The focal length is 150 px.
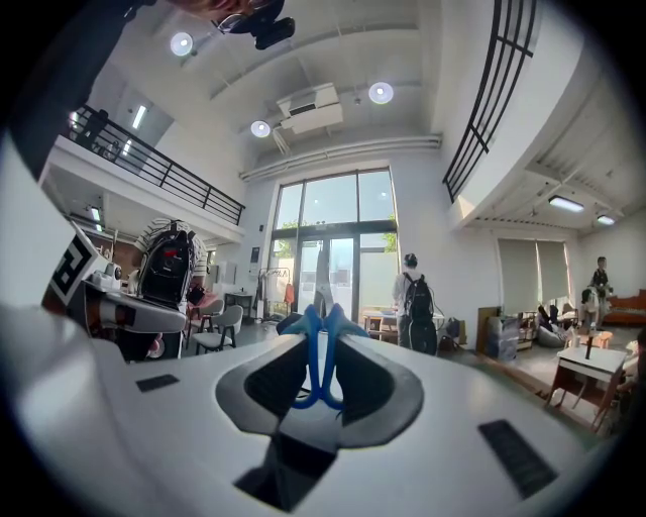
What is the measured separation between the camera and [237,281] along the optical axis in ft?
14.244

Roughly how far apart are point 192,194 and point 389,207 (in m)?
5.251

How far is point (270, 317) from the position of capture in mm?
4113

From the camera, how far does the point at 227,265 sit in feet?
13.946

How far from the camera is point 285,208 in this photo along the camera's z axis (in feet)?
15.460

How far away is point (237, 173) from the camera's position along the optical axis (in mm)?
4453

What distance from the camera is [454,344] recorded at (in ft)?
7.041

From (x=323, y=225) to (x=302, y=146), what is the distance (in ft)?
9.999

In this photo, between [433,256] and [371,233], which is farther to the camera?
[371,233]

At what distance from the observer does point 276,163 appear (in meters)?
4.272

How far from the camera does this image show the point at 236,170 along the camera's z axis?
14.409ft

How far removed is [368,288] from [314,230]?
208.2cm

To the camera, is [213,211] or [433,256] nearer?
[433,256]

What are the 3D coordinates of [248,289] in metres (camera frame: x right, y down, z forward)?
(-2.231, 0.873, 4.157)

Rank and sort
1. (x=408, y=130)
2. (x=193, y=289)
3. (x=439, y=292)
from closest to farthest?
(x=193, y=289) → (x=439, y=292) → (x=408, y=130)

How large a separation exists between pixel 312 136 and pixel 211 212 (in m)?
4.077

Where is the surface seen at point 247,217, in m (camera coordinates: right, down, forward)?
(-2.608, -1.419, 4.740)
